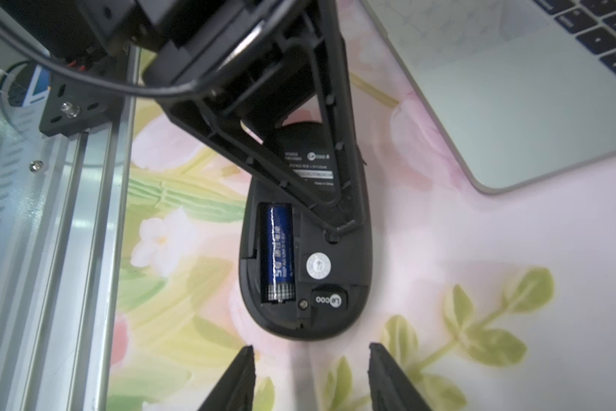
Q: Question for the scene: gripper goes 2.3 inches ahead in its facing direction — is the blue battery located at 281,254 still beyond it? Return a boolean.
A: False
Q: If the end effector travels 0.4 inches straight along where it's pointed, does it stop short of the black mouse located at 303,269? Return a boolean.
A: True
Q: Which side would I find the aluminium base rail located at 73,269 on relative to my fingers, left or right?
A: My answer: left.
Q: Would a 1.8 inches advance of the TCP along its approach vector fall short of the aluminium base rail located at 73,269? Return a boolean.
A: True
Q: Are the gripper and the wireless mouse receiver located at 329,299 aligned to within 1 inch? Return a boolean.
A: True
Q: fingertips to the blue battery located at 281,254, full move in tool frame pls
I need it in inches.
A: The gripper should go 0.5 inches to the left, 1.0 inches up and 1.2 inches forward.
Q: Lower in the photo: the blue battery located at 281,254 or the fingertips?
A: The fingertips are lower in the photo.
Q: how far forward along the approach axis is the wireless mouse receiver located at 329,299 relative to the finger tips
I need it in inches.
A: Estimated 0.7 inches.
